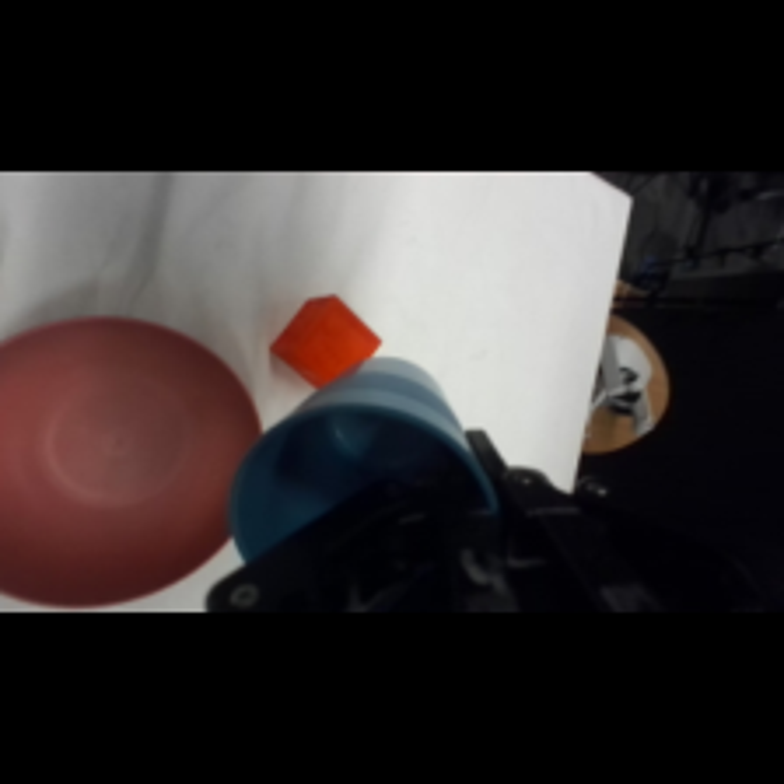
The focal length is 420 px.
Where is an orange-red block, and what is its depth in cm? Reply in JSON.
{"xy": [323, 337], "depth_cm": 32.0}
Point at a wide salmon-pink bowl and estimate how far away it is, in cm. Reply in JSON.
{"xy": [124, 442], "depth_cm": 30.2}
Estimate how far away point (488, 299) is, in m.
0.469
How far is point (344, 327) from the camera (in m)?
0.328
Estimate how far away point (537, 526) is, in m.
0.096
